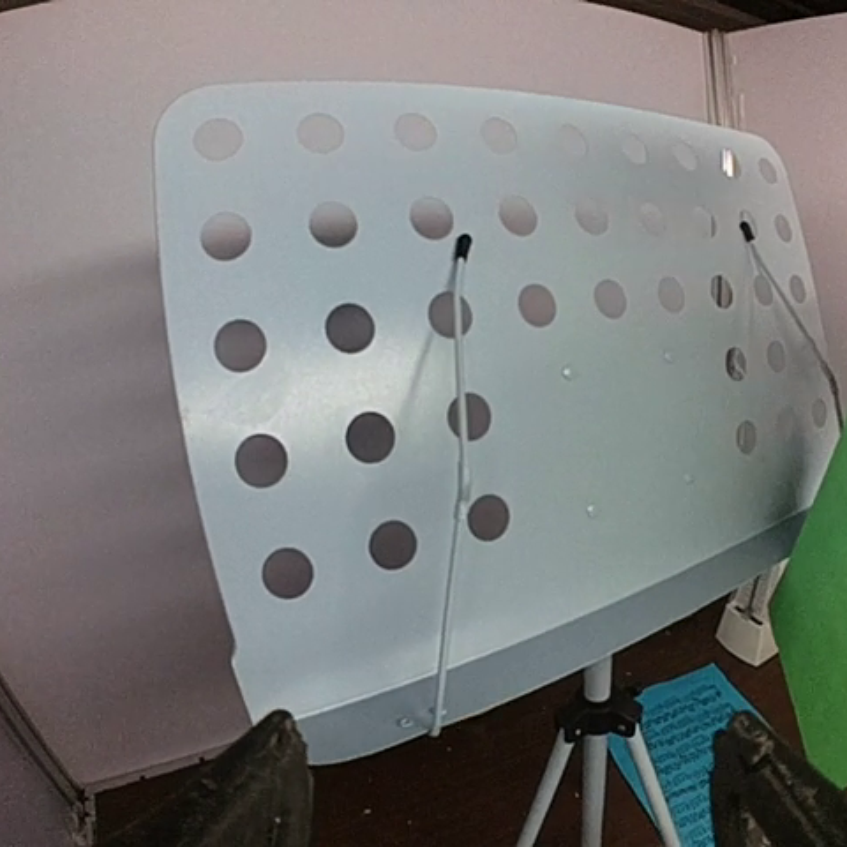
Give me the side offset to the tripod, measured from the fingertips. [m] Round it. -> Centering the tool tip on the tripod calls for a sideways translation of 0.06 metres right.
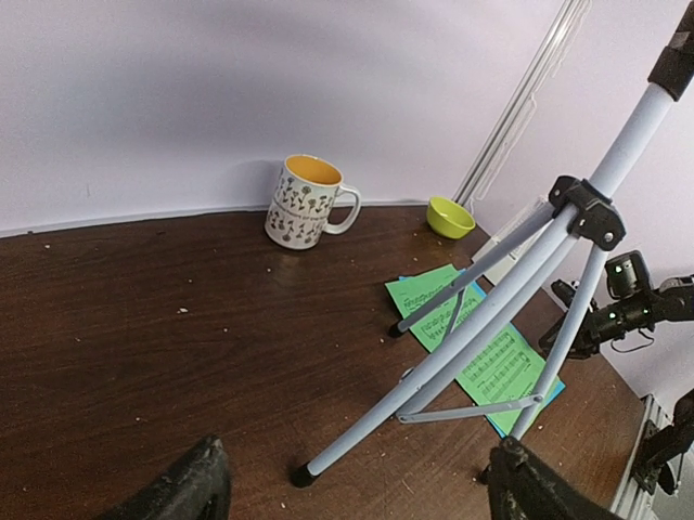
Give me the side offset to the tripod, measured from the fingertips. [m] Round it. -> Centering the tool tip on the tripod calls for a sideways translation of 0.13 metres right.
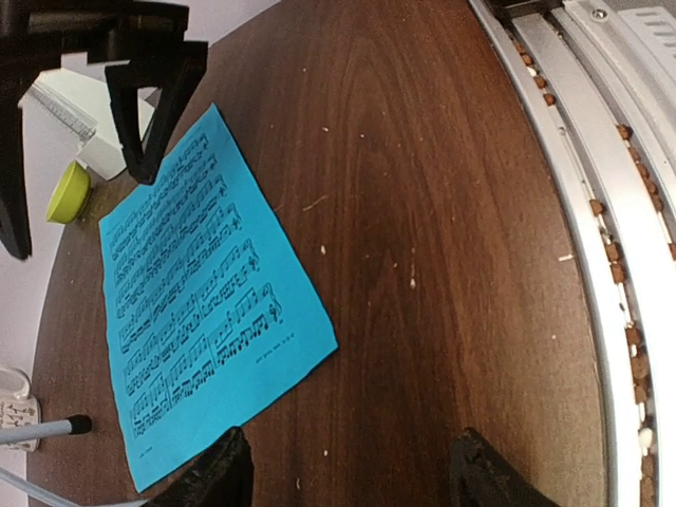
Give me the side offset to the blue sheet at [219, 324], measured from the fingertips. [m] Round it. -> Centering the tool tip on the blue sheet calls for a sideways translation of 0.08 metres left.
